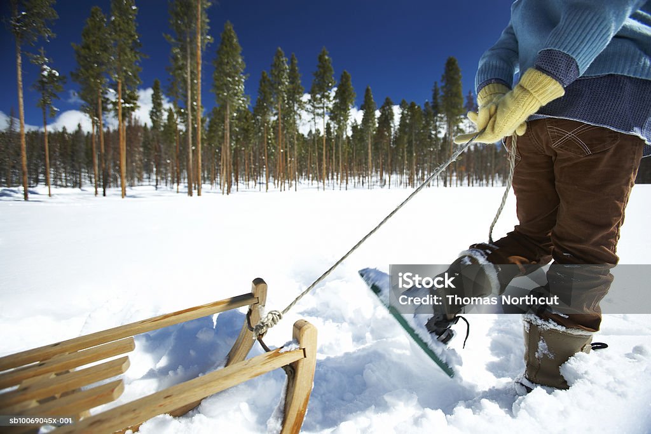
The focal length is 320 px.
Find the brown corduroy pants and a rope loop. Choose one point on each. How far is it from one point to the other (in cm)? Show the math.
Brown corduroy pants: pixel (570, 208), depth ≈ 79.8 cm
Rope loop: pixel (278, 315), depth ≈ 85.0 cm
Difference in the image plane ≈ 78.0 cm
Depth difference = 85.0 - 79.8 = 5.2 cm
Straight-line distance = √(difference in the image plane² + depth difference²) = √(78.0² + 5.2²) = 78.2 cm
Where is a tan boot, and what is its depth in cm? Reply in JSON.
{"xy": [550, 350], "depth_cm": 81.7}
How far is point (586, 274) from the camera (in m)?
0.776
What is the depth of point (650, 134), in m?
0.752
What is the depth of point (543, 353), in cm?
82.7
